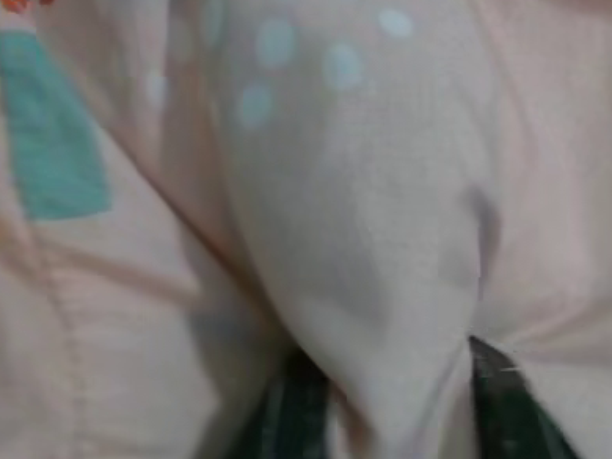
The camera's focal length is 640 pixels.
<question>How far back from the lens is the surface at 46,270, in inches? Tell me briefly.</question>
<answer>The camera sees the surface at 46,270 at a depth of 3.6 inches.</answer>
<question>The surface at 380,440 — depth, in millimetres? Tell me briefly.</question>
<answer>The surface at 380,440 is at a depth of 79 millimetres.</answer>
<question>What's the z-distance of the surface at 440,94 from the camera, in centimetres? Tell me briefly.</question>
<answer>The surface at 440,94 has a depth from the camera of 9.5 centimetres.</answer>
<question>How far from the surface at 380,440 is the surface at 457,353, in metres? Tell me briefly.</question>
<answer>As the crow flies, the surface at 457,353 to the surface at 380,440 is 0.017 metres.</answer>
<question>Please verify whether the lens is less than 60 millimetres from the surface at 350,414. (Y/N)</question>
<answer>N.</answer>
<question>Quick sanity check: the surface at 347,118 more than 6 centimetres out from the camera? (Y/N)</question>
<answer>Y.</answer>
